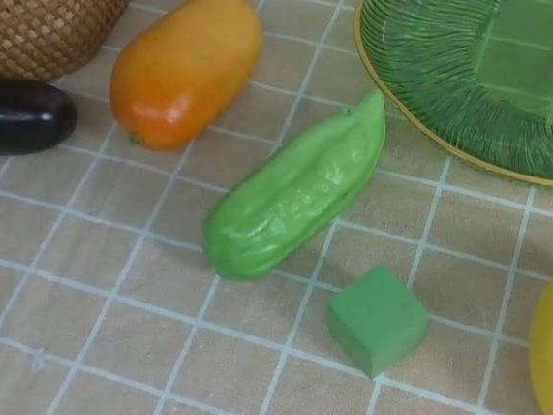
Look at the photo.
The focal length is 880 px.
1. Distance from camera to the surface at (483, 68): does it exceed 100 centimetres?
No.
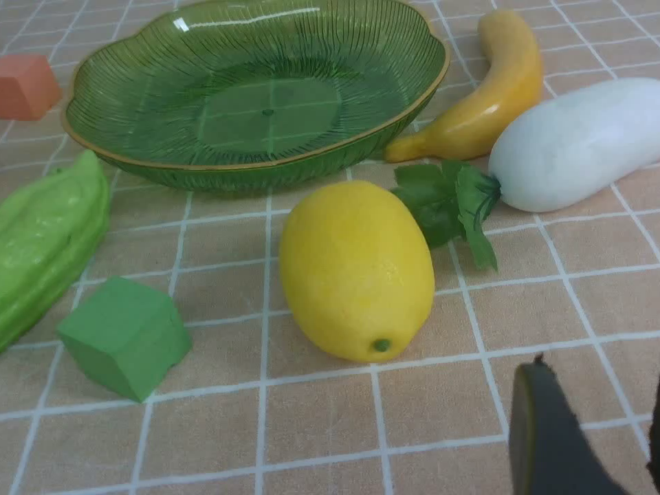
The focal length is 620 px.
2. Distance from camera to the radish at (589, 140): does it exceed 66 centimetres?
No.
